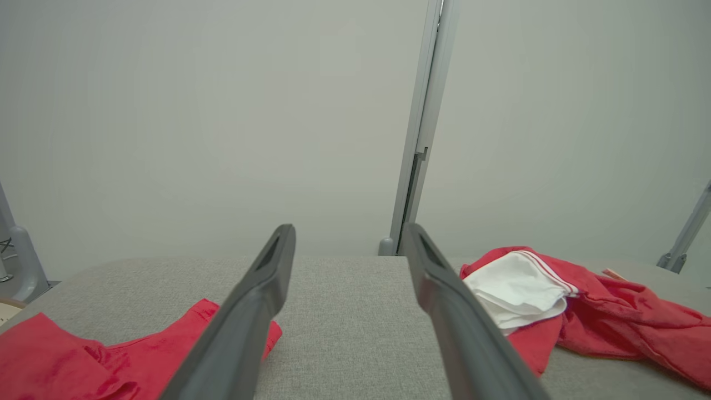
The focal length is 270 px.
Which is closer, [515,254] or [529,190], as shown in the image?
[515,254]

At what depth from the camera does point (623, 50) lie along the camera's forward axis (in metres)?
0.63

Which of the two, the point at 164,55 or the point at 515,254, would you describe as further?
the point at 164,55

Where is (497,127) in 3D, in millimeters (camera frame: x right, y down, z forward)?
(355, -213, 672)

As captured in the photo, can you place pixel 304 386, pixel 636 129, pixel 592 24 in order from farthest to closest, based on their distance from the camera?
1. pixel 636 129
2. pixel 592 24
3. pixel 304 386

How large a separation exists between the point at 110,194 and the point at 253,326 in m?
0.78

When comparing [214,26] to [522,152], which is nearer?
[214,26]

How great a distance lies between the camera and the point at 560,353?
0.27 metres

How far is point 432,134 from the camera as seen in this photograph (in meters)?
0.66

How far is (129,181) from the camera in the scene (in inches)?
23.99

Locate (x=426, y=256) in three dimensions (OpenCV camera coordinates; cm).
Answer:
(2.2, 1.4, 8.6)

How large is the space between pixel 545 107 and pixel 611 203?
40.1 cm

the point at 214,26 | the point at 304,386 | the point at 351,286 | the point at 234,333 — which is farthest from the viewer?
the point at 214,26

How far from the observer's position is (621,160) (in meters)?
0.74

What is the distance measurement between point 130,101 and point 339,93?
438 mm

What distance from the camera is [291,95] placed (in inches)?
23.28

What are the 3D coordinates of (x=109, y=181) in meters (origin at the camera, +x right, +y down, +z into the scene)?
(-0.565, -0.072, 0.602)

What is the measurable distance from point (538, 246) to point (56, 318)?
1.03 m

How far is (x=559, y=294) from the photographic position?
0.25 m

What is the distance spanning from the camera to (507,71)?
625 mm

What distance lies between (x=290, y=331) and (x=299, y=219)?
0.45 metres

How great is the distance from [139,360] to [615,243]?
121.2cm

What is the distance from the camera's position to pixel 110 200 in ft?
2.03
